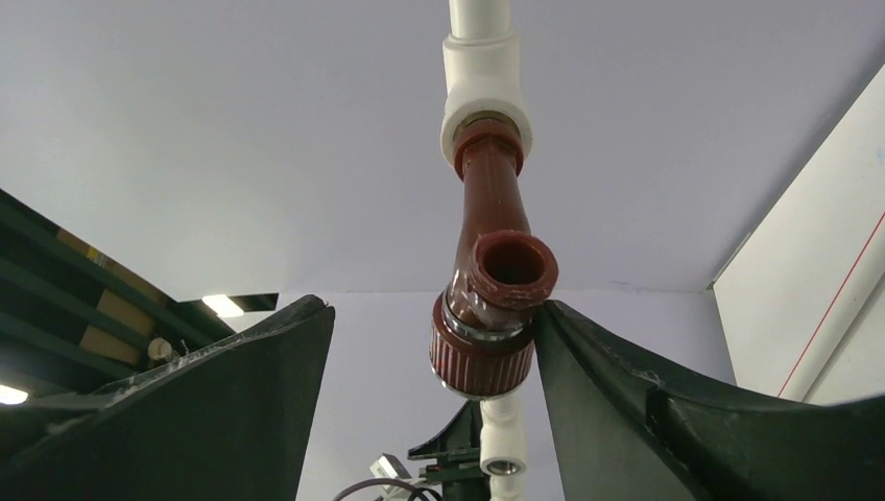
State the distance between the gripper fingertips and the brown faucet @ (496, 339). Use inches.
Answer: I estimate 1.1in.
